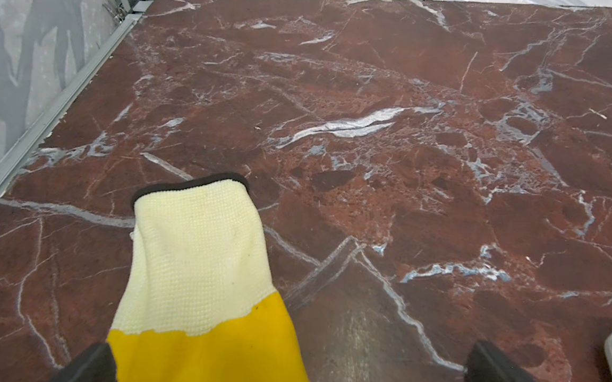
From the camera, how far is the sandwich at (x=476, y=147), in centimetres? no sandwich in view
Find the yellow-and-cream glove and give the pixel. (x=196, y=262)
